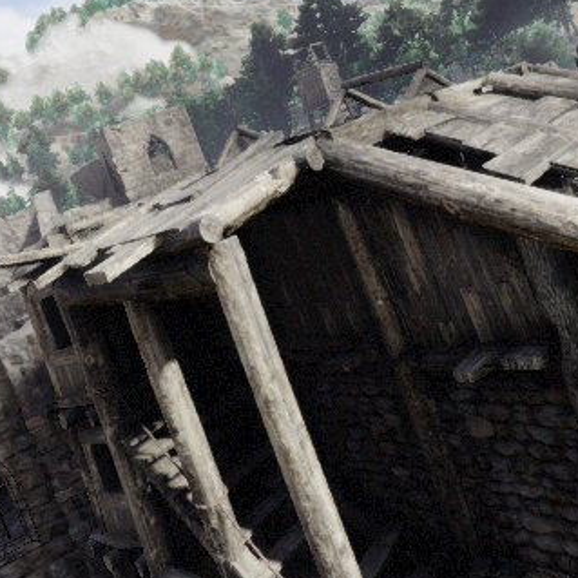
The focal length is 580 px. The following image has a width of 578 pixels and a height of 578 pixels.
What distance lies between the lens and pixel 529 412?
7.10 m

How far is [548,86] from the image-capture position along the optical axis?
957cm

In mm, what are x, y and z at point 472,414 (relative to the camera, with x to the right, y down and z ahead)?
(2345, 1529, 7712)

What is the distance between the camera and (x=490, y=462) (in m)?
7.81

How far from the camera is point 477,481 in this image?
26.4 feet

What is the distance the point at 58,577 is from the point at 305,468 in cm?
1238

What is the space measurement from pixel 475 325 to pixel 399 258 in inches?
48.6

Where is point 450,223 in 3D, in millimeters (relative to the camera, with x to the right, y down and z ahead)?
(1924, -809, 6824)

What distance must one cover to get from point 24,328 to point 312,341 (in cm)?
1011

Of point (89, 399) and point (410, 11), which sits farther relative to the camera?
point (410, 11)

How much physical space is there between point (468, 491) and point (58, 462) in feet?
36.7

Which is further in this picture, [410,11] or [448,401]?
[410,11]

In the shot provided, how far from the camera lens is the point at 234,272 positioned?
6527 mm

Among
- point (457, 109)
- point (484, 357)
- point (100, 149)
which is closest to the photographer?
point (484, 357)

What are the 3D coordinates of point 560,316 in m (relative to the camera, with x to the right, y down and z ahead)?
(2.87, 0.25, 6.18)

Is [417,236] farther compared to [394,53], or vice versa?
[394,53]

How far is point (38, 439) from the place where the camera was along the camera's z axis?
50.7 feet

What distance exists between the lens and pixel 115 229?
842 cm

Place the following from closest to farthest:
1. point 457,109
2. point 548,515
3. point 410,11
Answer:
point 548,515 → point 457,109 → point 410,11

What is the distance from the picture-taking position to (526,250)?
20.2ft

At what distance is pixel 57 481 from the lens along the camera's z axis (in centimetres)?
1569

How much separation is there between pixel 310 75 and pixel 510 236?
2129 inches

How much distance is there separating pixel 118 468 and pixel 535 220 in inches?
313
